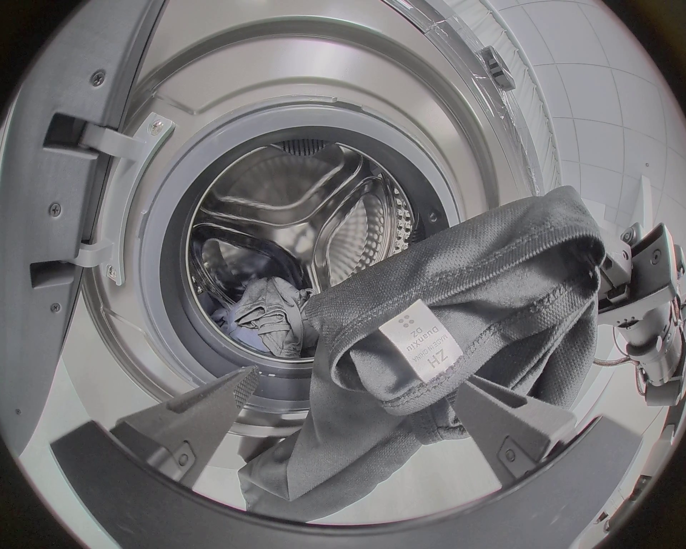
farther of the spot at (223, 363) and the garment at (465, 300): The spot at (223, 363).
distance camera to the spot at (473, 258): 7.2 cm.
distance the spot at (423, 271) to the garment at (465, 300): 2.2 cm.
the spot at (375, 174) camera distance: 41.1 cm.
